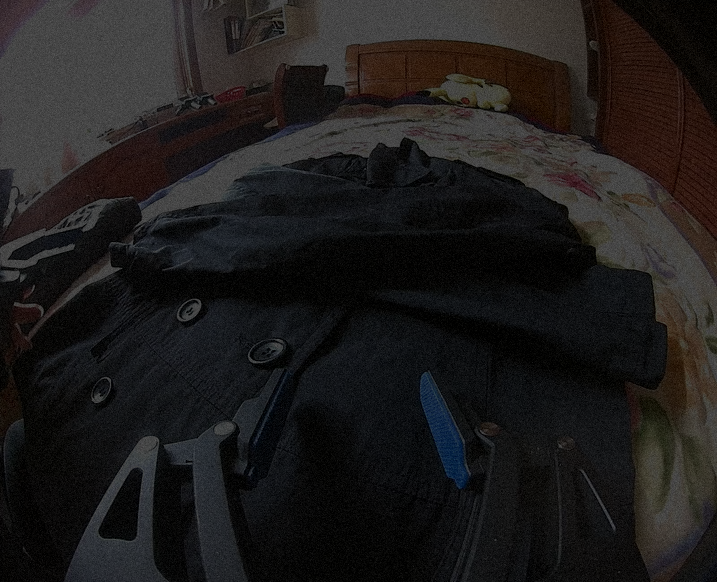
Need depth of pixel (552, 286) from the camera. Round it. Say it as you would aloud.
Sixteen centimetres

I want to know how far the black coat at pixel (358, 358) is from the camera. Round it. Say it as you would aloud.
Fifteen centimetres

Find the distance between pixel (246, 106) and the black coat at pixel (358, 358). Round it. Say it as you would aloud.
One hundred seventy-nine centimetres

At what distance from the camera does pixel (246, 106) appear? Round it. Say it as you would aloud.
One hundred twenty-six centimetres

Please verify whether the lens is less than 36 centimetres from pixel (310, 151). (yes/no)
No

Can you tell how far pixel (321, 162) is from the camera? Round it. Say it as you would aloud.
Forty-five centimetres

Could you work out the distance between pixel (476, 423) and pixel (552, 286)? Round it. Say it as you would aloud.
Fourteen centimetres

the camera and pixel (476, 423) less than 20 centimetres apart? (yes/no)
Yes

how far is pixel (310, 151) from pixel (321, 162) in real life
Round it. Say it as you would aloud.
Twenty-eight centimetres

